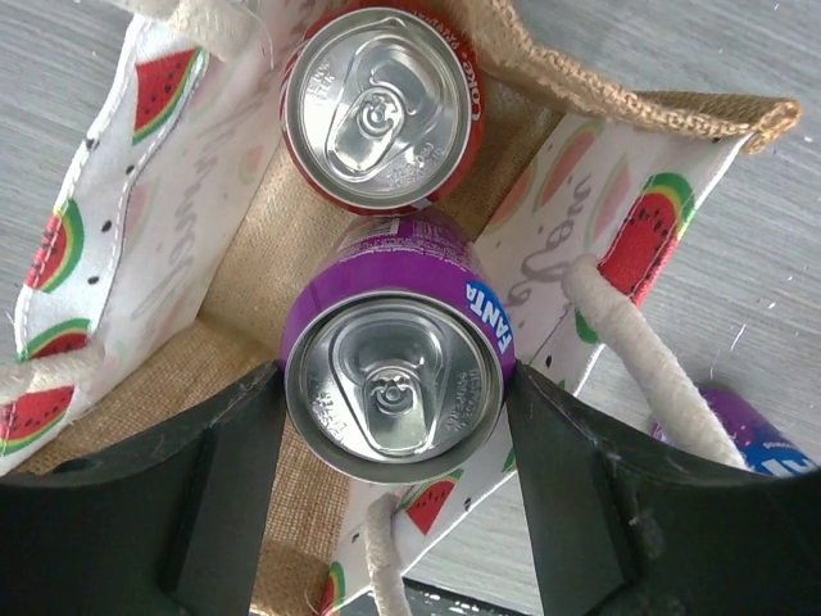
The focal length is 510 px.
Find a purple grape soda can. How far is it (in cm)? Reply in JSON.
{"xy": [398, 356], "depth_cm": 12.4}
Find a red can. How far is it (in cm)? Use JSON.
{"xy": [382, 96], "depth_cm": 13.8}
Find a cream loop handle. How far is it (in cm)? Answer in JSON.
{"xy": [680, 410], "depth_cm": 10.4}
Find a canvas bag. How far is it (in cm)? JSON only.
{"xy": [184, 368], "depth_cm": 24.2}
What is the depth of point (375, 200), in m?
0.15
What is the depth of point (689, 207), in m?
0.11
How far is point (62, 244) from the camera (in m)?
0.13
